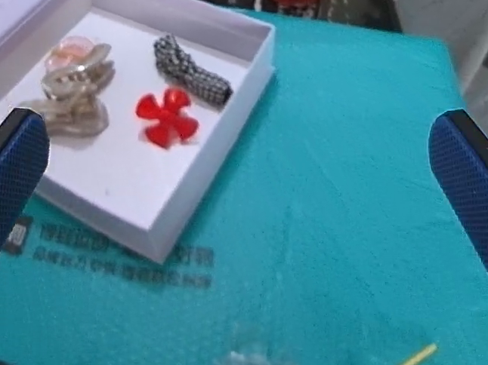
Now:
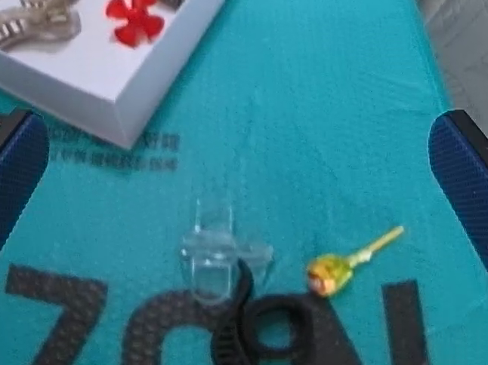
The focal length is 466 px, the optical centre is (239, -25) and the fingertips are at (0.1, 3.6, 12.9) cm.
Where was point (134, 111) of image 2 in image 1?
[165, 222]
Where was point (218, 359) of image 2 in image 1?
out of view
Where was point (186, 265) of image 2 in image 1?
out of view
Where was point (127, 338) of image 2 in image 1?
out of view
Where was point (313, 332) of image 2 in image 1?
out of view
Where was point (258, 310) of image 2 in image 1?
out of view
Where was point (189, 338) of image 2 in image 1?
out of view
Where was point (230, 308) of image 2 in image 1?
out of view
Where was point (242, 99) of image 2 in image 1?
[279, 210]
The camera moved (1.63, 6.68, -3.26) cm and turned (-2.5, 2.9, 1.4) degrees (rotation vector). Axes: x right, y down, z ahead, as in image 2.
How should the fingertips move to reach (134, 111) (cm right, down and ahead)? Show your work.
Match in image 1: (165, 222)
Lens distortion: too large to triangulate
Depth by eye ≈ 32.3 cm
Right of the camera ≈ -7.7 cm
Down from the camera ≈ 9.9 cm
From the fingertips = (right, down, depth) - fingertips = (-7.7, 9.9, 32.3) - (0.1, 3.6, 12.9) = (-7.8, 6.3, 19.4) cm
Would closing now pinch that exact spot? no
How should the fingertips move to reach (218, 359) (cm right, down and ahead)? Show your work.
Match in image 1: out of view, so can't triangulate
Depth by eye ≈ 19.3 cm
Right of the camera ≈ -1.1 cm
Down from the camera ≈ 21.3 cm
From the fingertips = (right, down, depth) - fingertips = (-1.1, 21.3, 19.3) - (0.1, 3.6, 12.9) = (-1.2, 17.7, 6.4) cm
Would closing now pinch that exact spot? no
